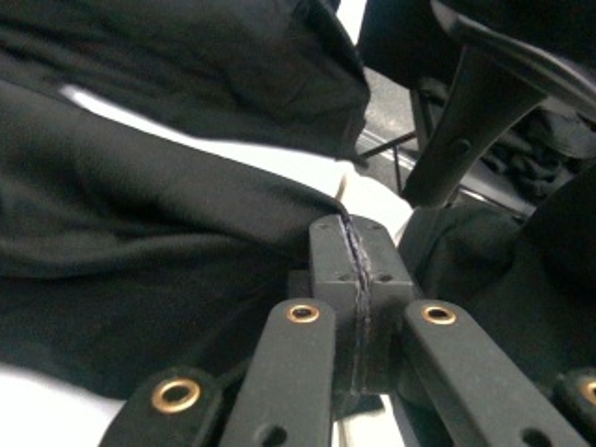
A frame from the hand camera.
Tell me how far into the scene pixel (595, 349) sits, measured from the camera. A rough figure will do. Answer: 25 centimeters or so.
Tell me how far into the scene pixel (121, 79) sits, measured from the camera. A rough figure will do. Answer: 21 centimeters or so.
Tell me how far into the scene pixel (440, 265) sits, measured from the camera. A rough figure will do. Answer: 33 centimeters or so.
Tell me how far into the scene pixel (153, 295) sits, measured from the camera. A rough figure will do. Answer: 16 centimeters or so.
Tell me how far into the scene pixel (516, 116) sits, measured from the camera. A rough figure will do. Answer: 48 centimeters or so.
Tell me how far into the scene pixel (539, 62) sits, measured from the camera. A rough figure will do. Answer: 39 centimeters or so.
